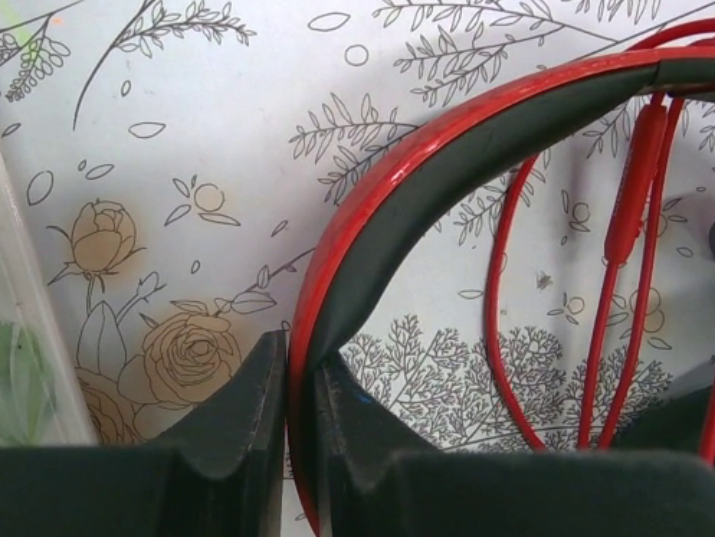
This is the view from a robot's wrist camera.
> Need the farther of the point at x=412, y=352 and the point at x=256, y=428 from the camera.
Probably the point at x=412, y=352.
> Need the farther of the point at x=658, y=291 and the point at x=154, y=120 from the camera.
Probably the point at x=658, y=291.
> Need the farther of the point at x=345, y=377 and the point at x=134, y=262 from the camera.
Probably the point at x=134, y=262.
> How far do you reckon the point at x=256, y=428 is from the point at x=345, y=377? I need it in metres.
About 0.029 m.
